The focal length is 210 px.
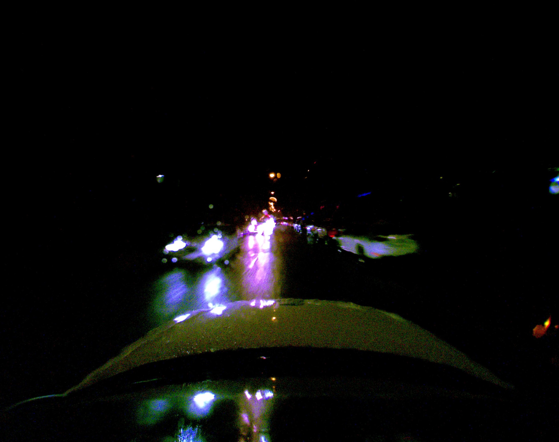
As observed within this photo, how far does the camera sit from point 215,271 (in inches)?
305

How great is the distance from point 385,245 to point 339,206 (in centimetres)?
3713

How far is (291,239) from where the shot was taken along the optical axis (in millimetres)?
16750

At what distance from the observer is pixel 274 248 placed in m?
11.6

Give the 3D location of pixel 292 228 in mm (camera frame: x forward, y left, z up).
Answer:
(39592, -1643, -1574)

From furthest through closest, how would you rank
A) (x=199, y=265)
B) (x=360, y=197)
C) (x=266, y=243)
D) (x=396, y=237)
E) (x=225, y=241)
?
1. (x=360, y=197)
2. (x=266, y=243)
3. (x=225, y=241)
4. (x=199, y=265)
5. (x=396, y=237)

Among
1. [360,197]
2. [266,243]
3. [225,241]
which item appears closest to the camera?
[225,241]

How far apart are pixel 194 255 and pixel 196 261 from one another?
0.79ft

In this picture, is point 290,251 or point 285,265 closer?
point 285,265

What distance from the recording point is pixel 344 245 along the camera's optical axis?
9.20 m

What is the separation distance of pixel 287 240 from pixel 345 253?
22.4 ft

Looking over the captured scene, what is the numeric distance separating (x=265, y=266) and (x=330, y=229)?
6.63 metres

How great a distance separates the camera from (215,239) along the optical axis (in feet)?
26.3

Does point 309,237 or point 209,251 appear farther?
point 309,237

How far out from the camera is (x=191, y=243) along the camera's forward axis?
764cm

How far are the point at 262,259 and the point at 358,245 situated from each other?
3.66 meters

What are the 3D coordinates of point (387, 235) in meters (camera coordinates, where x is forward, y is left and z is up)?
(6.60, -3.30, -0.48)

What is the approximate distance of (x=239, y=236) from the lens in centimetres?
1068

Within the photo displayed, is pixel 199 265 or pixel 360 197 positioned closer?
pixel 199 265

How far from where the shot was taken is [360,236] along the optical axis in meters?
7.53

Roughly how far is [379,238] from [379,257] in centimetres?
60

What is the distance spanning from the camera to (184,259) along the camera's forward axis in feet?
24.4

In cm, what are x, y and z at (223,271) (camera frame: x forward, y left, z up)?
(646, 185, -157)
